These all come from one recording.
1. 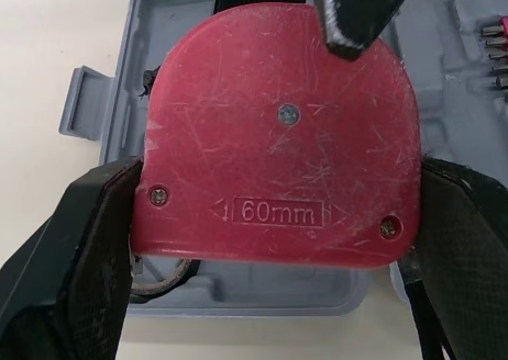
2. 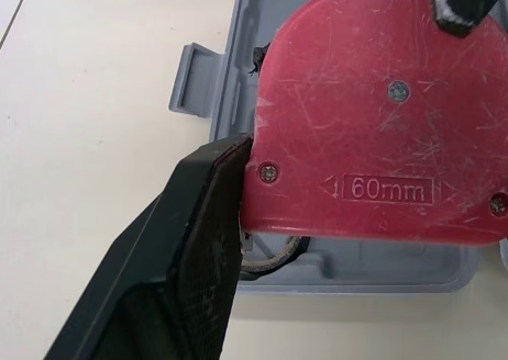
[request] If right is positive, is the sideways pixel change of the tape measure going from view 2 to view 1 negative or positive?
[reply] negative
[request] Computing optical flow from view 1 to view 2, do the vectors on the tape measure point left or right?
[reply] right
